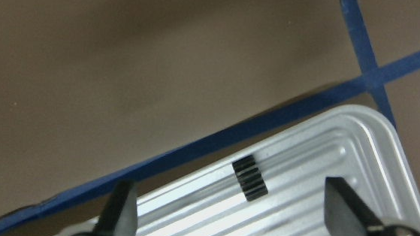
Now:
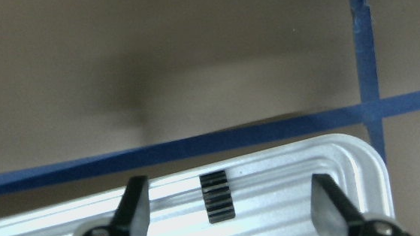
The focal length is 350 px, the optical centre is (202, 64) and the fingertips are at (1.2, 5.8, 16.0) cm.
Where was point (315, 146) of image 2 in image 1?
[328, 119]
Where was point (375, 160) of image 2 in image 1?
[383, 123]
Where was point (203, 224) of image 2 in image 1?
[242, 204]
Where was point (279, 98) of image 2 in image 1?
[288, 84]
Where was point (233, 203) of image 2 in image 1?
[264, 181]
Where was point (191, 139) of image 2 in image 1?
[219, 133]
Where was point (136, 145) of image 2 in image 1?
[173, 146]
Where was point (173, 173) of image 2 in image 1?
[208, 164]
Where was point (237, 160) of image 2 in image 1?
[261, 144]
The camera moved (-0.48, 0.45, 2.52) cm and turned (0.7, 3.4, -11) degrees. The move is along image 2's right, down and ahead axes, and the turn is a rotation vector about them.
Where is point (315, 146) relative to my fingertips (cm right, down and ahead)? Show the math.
Match in image 1: (328, 119)
Lens distortion: small
Without the rotation = (328, 119) rotated by (-0.7, -3.4, 11) degrees = (292, 143)
Shift in x = 292 - 315 = -23 px
Pixels from centre = 292 - 202 = 90 px
Depth = (focal length * move right - pixels from centre * move ahead) / shift = (350 * (-0.48) - 90 * 2.52) / (-23) = (-168 - 226.8) / (-23) = -394.8 / (-23) = 17.2 cm
Right of the camera = (x - centre x) * depth / focal length = (315 - 202) * 17.2 / 350 = 5.6 cm
Down from the camera = (y - centre y) * depth / focal length = (146 - 64) * 17.2 / 350 = 4.0 cm
Offset = (right, down, depth) - fingertips = (5.6, 4.0, 17.2) - (1.2, 5.8, 16.0) = (4.4, -1.8, 1.2) cm
Would the fingertips close on that exact spot? maybe
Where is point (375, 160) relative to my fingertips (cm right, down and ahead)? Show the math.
Match in image 1: (383, 123)
Lens distortion: small
Without the rotation = (383, 123) rotated by (-0.7, -3.4, 11) degrees = (344, 156)
Shift in x = 344 - 375 = -31 px
Pixels from centre = 344 - 202 = 142 px
Depth = (focal length * move right - pixels from centre * move ahead) / shift = (350 * (-0.48) - 142 * 2.52) / (-31) = (-168 - 357.84) / (-31) = -525.84 / (-31) = 17.0 cm
Right of the camera = (x - centre x) * depth / focal length = (375 - 202) * 17.0 / 350 = 8.4 cm
Down from the camera = (y - centre y) * depth / focal length = (160 - 64) * 17.0 / 350 = 4.7 cm
Offset = (right, down, depth) - fingertips = (8.4, 4.7, 17.0) - (1.2, 5.8, 16.0) = (7.2, -1.1, 1.0) cm
Would the fingertips close on that exact spot? no
